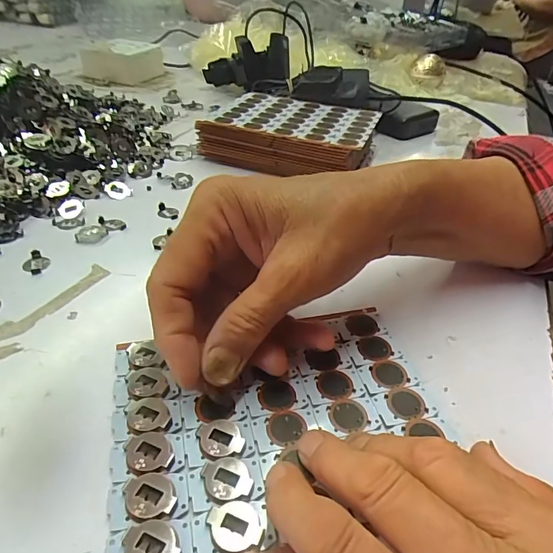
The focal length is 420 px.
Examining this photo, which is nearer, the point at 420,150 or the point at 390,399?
the point at 390,399

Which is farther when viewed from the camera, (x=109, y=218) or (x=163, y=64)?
(x=163, y=64)

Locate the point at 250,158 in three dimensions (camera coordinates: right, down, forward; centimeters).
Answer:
(-2.4, -11.1, 39.9)

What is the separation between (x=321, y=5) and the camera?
836 mm

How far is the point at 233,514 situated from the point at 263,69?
58.4cm

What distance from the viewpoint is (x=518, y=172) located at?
0.846ft

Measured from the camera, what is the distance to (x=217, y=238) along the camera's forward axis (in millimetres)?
186

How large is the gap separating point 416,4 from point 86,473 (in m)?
1.562

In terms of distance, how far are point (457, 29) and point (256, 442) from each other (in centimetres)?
92.1

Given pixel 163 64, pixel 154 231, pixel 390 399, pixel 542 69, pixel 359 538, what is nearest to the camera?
pixel 359 538

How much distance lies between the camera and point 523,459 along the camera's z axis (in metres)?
0.192

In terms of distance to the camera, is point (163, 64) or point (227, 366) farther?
point (163, 64)

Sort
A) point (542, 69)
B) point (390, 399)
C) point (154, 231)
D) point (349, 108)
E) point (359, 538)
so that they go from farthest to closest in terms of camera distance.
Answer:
point (542, 69)
point (349, 108)
point (154, 231)
point (390, 399)
point (359, 538)

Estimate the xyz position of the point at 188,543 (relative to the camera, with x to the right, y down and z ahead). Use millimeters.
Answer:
(-32, 97, 154)

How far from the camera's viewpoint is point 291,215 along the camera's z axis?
0.184 metres

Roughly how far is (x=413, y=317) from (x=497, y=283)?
0.079m

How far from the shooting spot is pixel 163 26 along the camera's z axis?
32.28 inches

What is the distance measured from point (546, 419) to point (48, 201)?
1.175 ft

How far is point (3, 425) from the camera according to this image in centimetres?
18.8

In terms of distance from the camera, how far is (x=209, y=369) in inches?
7.37

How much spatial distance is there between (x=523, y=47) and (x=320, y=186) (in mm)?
2464

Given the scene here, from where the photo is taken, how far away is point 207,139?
0.407 meters

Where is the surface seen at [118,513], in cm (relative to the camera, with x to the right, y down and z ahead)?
(-6.0, 9.0, 16.0)
